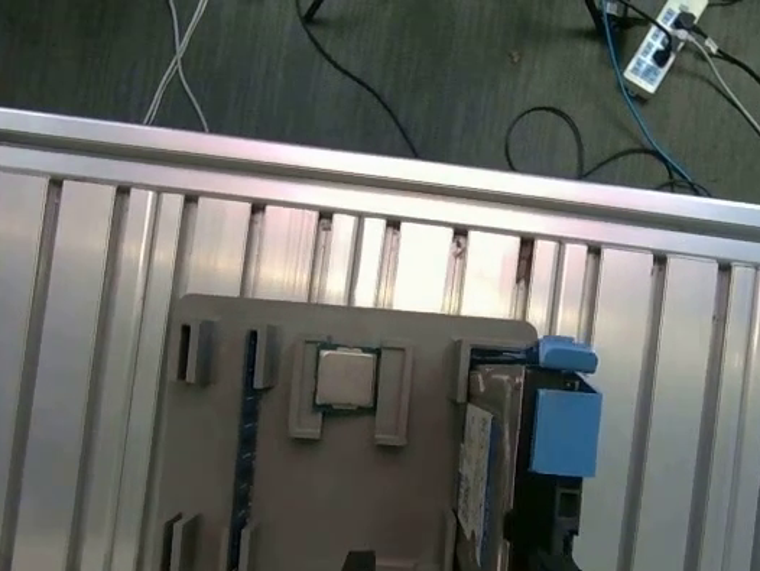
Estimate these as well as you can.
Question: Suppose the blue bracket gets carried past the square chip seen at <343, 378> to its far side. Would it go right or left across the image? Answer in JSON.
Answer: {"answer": "left"}

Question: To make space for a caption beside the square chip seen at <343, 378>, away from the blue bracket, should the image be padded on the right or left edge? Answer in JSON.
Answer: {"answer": "left"}

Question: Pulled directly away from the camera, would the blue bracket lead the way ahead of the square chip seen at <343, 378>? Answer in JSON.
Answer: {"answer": "no"}

